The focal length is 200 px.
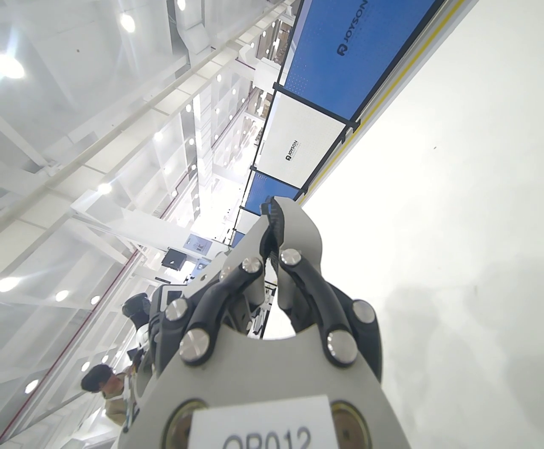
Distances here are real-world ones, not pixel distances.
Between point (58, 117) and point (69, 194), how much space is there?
1264 mm

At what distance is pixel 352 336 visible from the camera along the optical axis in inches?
2.45

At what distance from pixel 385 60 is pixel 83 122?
4.85 metres

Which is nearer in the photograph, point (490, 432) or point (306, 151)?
point (490, 432)

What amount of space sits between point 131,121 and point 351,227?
5279 millimetres

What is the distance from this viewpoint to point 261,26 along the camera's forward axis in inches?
236.78

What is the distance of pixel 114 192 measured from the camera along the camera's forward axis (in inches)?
166.53

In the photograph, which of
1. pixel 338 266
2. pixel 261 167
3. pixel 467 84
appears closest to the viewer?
pixel 467 84

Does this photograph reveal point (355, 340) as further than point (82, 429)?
No

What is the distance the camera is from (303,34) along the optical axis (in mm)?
1801

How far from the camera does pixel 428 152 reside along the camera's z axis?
25.1 centimetres

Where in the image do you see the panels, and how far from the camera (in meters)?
(331, 55), 1.851 meters

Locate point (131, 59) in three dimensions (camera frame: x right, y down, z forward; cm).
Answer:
(-288.4, -309.7, 373.7)

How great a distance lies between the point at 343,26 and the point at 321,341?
2402 mm

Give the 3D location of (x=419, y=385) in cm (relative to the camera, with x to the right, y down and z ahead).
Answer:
(11.9, 14.1, 15.8)

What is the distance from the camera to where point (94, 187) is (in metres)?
3.43

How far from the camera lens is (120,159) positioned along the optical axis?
3732 mm

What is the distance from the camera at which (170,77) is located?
4.72 m
